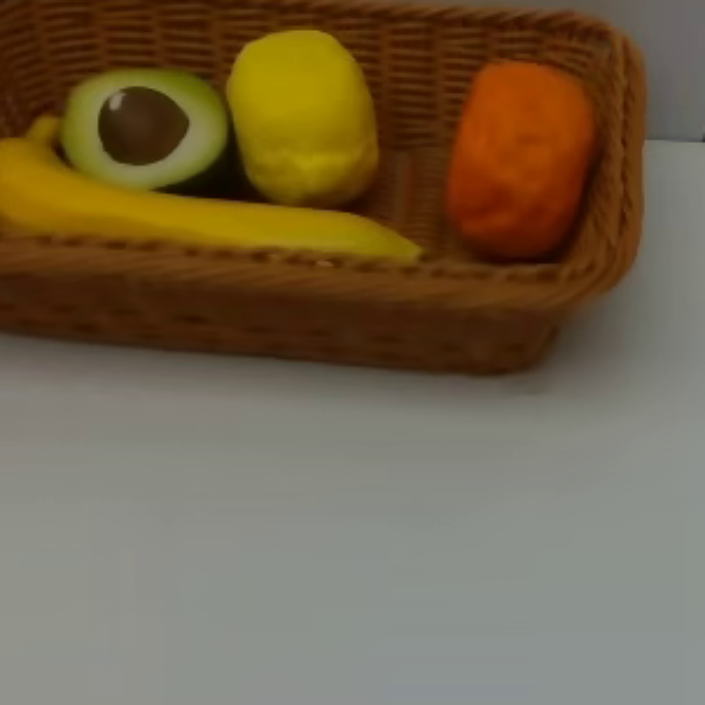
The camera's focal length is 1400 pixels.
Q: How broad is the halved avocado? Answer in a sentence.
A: Measured across, the halved avocado comes to 69mm.
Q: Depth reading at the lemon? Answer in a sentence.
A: The camera sees the lemon at a depth of 551mm.
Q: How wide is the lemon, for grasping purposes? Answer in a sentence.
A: The width across the lemon works out to 54mm.
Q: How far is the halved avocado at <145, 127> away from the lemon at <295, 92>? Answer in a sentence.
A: As the crow flies, the halved avocado at <145, 127> to the lemon at <295, 92> is 61mm.
